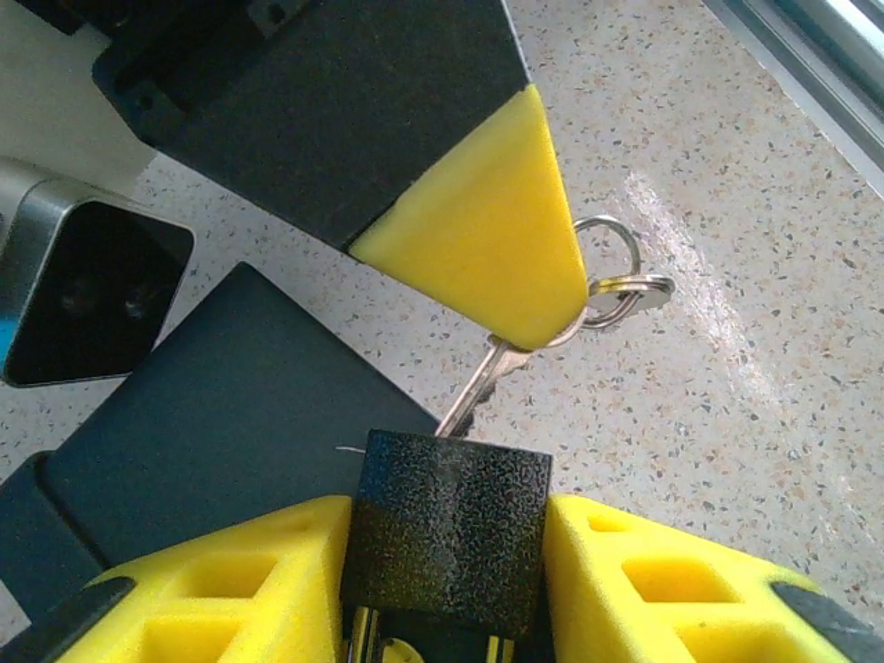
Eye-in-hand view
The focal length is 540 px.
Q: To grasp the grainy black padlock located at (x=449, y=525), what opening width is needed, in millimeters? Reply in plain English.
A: Measured across, the grainy black padlock located at (x=449, y=525) comes to 30mm.
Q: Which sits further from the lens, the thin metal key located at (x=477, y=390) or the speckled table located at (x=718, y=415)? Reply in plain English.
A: Of the speckled table located at (x=718, y=415) and the thin metal key located at (x=477, y=390), the camera is farther from the speckled table.
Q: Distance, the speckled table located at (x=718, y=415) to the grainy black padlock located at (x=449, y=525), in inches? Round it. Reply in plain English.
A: Going straight from the speckled table located at (x=718, y=415) to the grainy black padlock located at (x=449, y=525) covers 7in.
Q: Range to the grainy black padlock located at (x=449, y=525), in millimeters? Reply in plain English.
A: Seen from the camera, the grainy black padlock located at (x=449, y=525) lies at a depth of 83mm.
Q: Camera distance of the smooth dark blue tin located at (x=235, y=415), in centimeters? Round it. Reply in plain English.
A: From where the picture was taken, the smooth dark blue tin located at (x=235, y=415) is about 11cm away.
